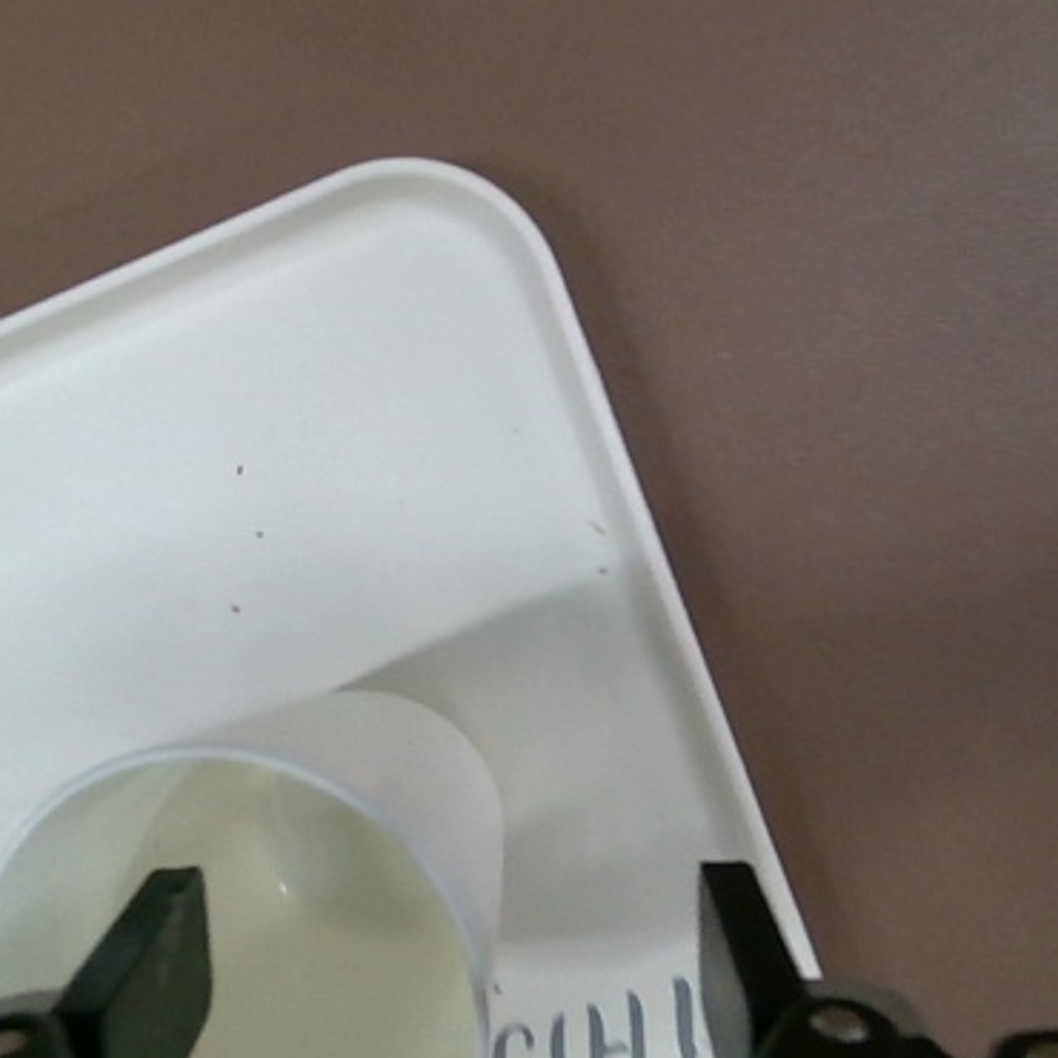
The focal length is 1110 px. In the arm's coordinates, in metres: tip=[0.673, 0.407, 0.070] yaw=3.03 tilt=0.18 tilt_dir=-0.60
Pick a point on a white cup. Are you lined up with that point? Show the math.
White cup: pixel (361, 896)
Going straight down, the gripper lands at: (473, 863)
Error right in the image ≈ -0.031 m
Error up in the image ≈ -0.022 m
Image right, in the arm's axes = (cos(yaw), sin(yaw)) = (cos(3.03), sin(3.03)) = (-0.994, 0.111)
Image up, in the arm's axes = (-sin(yaw), cos(yaw)) = (-0.111, -0.994)
Move = error right * image right + error up * image up = -0.031 * (-0.994, 0.111) + (-0.022) * (-0.111, -0.994) = (0.033, 0.018) m
Goal = tip + move = (0.673, 0.407) + (0.033, 0.018) = (0.706, 0.425) m
Distance to move = sqrt(0.033^2 + 0.018^2) = 0.038 m
Lined up (within 0.02 m)? 0.038 >= 0.02, so no
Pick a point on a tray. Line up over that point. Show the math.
Tray: pixel (304, 456)
Going straight down, the gripper lands at: (473, 863)
Error right in the image ≈ -0.045 m
Error up in the image ≈ 0.067 m
Image right, in the arm's axes = (cos(yaw), sin(yaw)) = (cos(3.03), sin(3.03)) = (-0.994, 0.111)
Image up, in the arm's axes = (-sin(yaw), cos(yaw)) = (-0.111, -0.994)
Move = error right * image right + error up * image up = -0.045 * (-0.994, 0.111) + 0.067 * (-0.111, -0.994) = (0.037, -0.072) m
Goal = tip + move = (0.673, 0.407) + (0.037, -0.072) = (0.710, 0.335) m
Distance to move = sqrt(0.037^2 + (-0.072)^2) = 0.081 m
Lined up already (within 0.02 m)? 0.081 >= 0.02, so no
